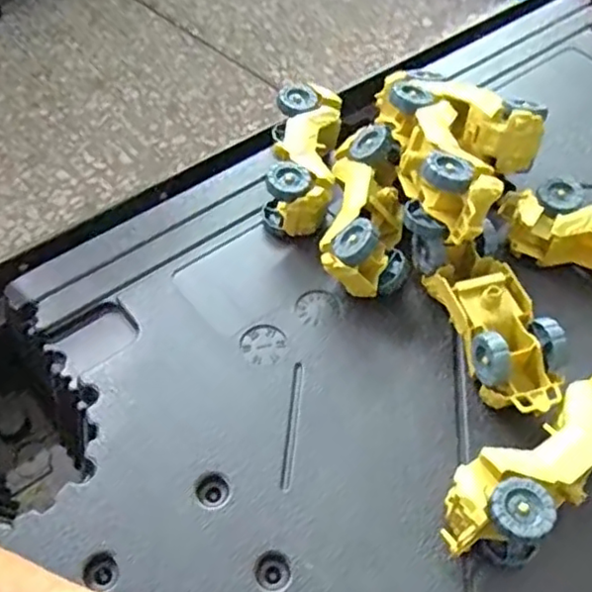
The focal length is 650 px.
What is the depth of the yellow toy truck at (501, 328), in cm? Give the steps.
Edge pixels: (461, 245), (547, 412)
Real size ≈ 14.8 cm
Apparent size = sqrt((547 - 461)^2 + (412 - 245)^2) = 188 px
Depth = focal length * real size / apparent size = 650 * 14.8 / 188 = 51.2 cm
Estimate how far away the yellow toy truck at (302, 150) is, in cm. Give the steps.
Edge pixels: (309, 83), (295, 237)
Real size ≈ 15.0 cm
Apparent size = sqrt((309 - 295)^2 + (237 - 83)^2) = 155 px
Depth = focal length * real size / apparent size = 650 * 15.0 / 155 = 62.9 cm
